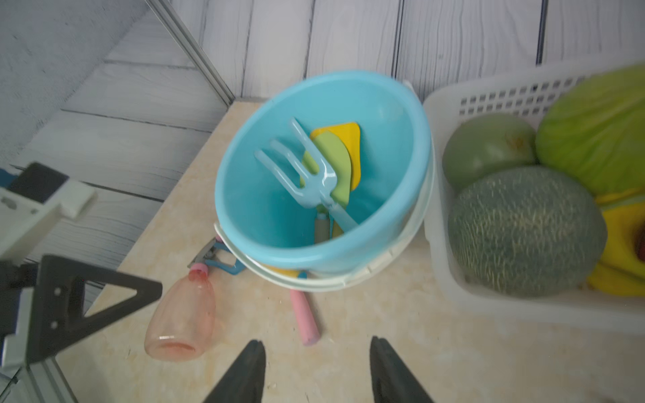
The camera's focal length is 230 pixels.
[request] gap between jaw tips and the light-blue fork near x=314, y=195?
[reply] 21.2 centimeters.
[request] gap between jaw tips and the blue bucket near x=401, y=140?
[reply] 19.8 centimeters.
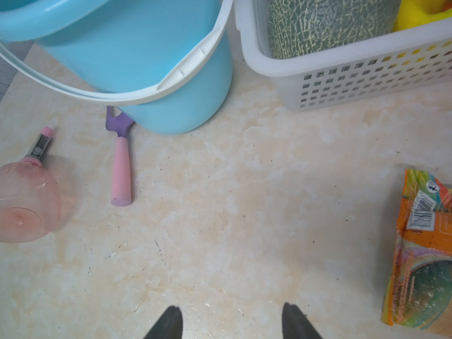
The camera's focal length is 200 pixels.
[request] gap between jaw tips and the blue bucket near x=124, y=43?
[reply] 18.6 centimeters.
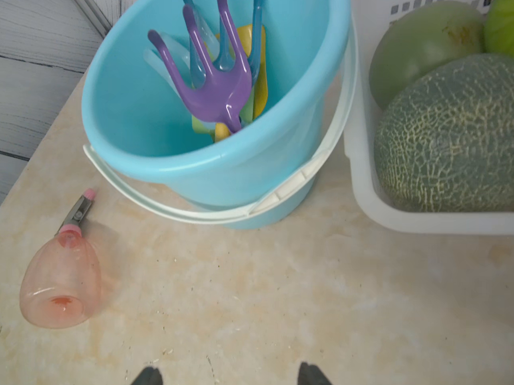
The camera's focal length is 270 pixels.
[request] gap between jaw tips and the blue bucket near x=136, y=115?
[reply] 24.4 centimeters.
